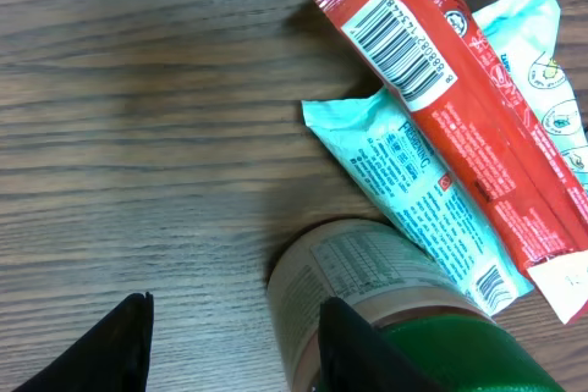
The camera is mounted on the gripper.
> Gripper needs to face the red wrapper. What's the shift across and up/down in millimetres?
right 64, up 40
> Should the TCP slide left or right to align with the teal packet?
right
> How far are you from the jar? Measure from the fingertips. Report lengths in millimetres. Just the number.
45
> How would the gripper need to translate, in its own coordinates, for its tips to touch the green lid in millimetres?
right 51, down 5, back 9
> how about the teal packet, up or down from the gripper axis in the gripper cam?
up
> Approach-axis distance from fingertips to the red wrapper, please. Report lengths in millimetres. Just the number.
38
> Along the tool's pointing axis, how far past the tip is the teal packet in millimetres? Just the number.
48
